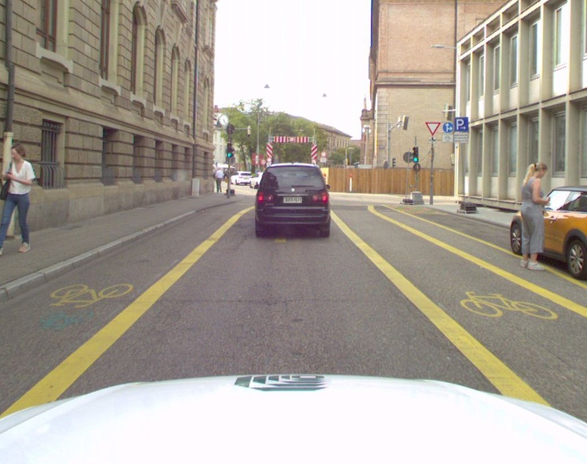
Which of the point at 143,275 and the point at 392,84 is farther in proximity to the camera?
the point at 392,84

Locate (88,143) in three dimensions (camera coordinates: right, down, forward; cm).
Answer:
(-572, -245, 1488)

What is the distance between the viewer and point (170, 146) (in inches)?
997

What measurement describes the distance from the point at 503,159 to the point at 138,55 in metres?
15.8

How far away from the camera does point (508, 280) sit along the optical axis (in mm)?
8311

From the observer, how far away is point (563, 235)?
9153 mm

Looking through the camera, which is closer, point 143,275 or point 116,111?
point 143,275

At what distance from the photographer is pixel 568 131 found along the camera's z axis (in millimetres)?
17800

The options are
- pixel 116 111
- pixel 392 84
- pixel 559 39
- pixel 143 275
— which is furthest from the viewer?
pixel 392 84

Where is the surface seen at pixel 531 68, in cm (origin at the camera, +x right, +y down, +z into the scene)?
(923, -635, 2117)

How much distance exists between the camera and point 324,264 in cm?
903

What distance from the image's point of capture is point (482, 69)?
87.7 ft

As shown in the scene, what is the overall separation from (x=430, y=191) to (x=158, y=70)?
26506 mm

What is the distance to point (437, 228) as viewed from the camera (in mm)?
15870

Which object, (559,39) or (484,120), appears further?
(484,120)

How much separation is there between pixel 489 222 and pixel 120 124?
1257cm

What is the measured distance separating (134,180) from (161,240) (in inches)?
333

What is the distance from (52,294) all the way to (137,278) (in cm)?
126

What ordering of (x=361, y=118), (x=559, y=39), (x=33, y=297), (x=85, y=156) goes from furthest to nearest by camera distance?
(x=361, y=118), (x=559, y=39), (x=85, y=156), (x=33, y=297)

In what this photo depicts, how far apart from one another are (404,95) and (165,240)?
131 ft

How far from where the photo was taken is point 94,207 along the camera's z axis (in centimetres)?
1537

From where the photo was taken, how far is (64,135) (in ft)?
44.2

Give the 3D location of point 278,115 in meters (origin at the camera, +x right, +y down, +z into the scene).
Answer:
(-2.22, -16.80, 77.61)
